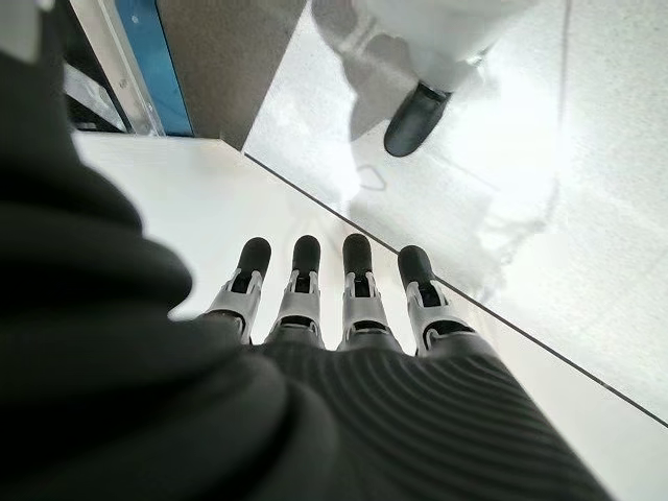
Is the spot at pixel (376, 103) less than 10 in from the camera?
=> No.
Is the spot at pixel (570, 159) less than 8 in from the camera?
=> No.
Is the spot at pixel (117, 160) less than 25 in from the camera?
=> Yes.
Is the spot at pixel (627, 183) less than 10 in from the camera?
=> No.
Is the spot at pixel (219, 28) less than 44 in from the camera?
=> Yes.
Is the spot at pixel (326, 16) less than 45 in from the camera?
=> Yes.
